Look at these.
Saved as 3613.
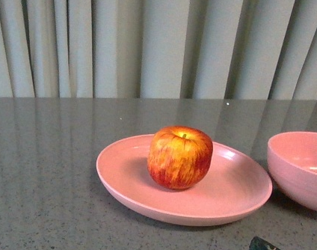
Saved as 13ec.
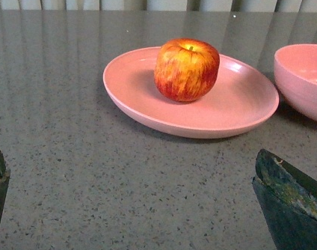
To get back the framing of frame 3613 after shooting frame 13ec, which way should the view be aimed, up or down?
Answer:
up
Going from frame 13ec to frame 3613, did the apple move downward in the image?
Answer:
yes
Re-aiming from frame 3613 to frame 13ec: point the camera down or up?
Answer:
down
